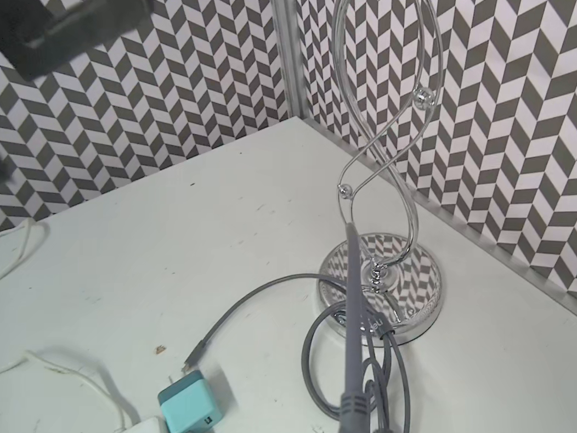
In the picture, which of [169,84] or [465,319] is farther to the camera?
[169,84]

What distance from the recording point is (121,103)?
2.048 feet

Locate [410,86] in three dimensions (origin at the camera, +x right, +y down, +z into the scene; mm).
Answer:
(158, -152, 467)

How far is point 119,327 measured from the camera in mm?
435

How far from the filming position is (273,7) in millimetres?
669

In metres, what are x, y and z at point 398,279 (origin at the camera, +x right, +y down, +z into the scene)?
(0.131, 0.069, 0.416)

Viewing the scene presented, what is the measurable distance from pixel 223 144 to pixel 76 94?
251 mm

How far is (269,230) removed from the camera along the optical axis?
0.534 m

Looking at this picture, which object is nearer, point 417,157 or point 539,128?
point 539,128

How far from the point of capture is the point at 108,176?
0.663 meters

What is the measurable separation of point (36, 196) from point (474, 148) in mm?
634

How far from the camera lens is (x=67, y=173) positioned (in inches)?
24.64

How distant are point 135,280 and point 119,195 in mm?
203

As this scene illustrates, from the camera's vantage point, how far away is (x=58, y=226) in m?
0.594

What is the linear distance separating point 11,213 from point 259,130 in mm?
432

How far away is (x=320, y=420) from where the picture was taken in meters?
0.328

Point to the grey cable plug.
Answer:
(352, 411)

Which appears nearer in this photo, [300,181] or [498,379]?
[498,379]
